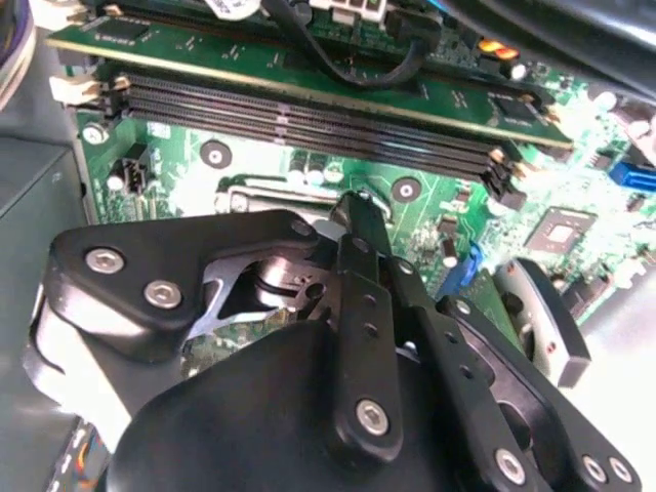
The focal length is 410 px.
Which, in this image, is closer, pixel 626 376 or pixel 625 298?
pixel 625 298

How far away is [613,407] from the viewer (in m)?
0.250

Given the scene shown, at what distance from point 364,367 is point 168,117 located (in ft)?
0.364

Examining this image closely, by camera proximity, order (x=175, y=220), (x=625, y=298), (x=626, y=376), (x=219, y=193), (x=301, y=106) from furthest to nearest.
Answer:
(x=626, y=376), (x=625, y=298), (x=219, y=193), (x=301, y=106), (x=175, y=220)

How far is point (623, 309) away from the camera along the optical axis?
204 mm

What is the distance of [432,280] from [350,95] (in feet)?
0.393

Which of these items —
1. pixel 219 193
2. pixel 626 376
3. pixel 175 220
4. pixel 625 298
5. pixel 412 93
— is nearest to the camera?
pixel 175 220

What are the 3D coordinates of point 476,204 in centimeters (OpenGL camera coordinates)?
(6.2, 1.6, -16.8)

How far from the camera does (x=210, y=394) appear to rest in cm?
6.4

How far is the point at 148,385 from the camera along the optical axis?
68 mm

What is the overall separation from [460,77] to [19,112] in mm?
162

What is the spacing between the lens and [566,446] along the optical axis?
0.082 metres

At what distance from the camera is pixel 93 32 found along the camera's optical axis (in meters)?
0.100

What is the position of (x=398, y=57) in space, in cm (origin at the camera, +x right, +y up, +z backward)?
(2.3, 6.0, -13.0)

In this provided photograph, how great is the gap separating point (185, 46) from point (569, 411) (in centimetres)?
12.9

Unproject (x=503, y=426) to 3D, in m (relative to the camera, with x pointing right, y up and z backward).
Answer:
(0.032, -0.034, -0.074)

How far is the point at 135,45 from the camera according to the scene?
0.325 ft

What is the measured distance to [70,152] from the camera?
16.2 centimetres

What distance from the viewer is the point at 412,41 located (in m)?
0.101

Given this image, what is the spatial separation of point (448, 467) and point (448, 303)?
55 mm

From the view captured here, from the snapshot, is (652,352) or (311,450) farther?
(652,352)

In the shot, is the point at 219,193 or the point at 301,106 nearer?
the point at 301,106

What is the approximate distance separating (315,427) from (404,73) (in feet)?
0.269
